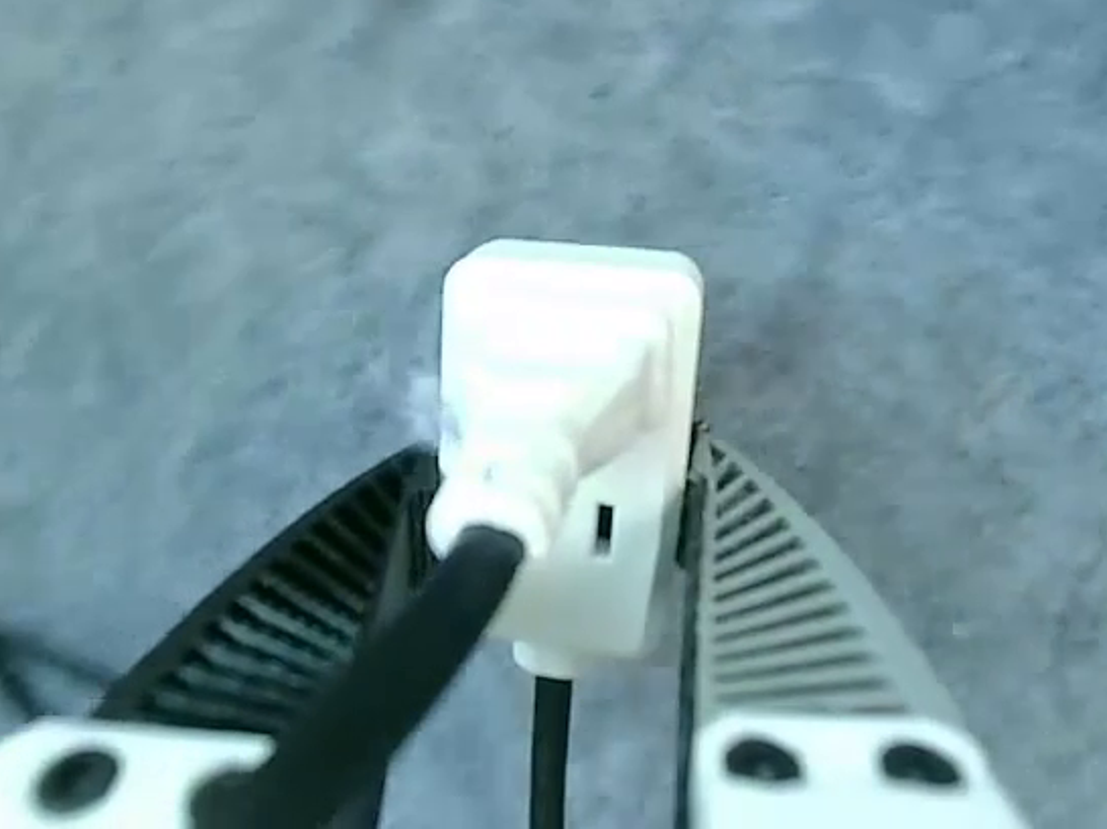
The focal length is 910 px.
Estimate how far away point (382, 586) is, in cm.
10.2
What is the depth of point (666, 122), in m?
0.137
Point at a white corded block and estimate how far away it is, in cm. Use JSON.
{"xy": [570, 341], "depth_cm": 11.6}
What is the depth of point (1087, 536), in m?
0.126
